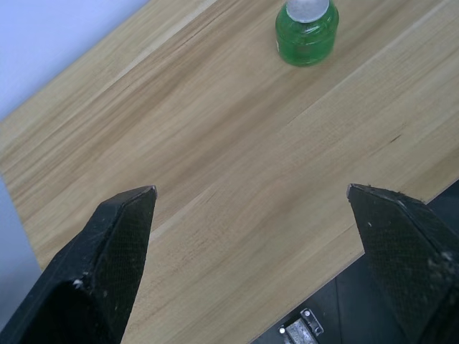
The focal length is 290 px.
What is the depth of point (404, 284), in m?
0.069
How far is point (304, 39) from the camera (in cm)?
20.6
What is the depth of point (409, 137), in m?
0.202
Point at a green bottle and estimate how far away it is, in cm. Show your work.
Pixel: (306, 23)
Edge pixels: (276, 33), (336, 33)
Span in the image = 336 - 276 = 60 px
Real span: about 4.4 cm
Depth = focal length * real span / span in the image = 290 * 4.4 / 60 = 21.3 cm
